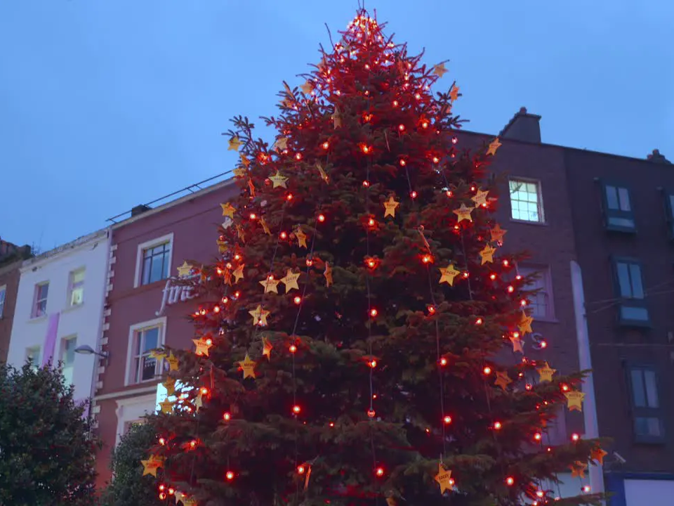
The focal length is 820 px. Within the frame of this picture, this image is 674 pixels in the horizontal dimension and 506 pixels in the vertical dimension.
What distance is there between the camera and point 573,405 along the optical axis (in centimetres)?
1020

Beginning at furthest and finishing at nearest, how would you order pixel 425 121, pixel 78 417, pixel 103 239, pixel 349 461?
pixel 103 239 → pixel 78 417 → pixel 425 121 → pixel 349 461

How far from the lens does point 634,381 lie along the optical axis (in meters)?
23.8

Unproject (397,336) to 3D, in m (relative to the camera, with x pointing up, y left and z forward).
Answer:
(-1.00, -0.72, 9.76)

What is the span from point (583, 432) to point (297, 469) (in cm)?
1509

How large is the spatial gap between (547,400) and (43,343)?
79.4ft

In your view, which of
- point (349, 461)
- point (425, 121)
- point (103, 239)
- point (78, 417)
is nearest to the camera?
point (349, 461)

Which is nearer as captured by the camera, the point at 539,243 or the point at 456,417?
the point at 456,417

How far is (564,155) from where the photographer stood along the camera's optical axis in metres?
26.2

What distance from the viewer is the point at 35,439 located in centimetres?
1723

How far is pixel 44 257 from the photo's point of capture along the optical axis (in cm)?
3215

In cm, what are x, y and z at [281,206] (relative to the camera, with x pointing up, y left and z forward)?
(64, 77, 1134)

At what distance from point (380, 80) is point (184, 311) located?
15.4 meters

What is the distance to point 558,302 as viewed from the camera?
2384cm

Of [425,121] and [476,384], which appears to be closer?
[476,384]

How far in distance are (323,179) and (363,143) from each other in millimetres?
797

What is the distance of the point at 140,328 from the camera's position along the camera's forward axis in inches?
1076

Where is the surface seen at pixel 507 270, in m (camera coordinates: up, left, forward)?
(-0.25, -2.35, 11.24)

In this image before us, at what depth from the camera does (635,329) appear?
24.6m

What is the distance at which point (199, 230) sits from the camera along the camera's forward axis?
89.2ft

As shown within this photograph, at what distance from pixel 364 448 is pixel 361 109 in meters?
4.92

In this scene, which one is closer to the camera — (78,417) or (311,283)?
(311,283)

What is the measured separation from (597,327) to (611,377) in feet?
4.82
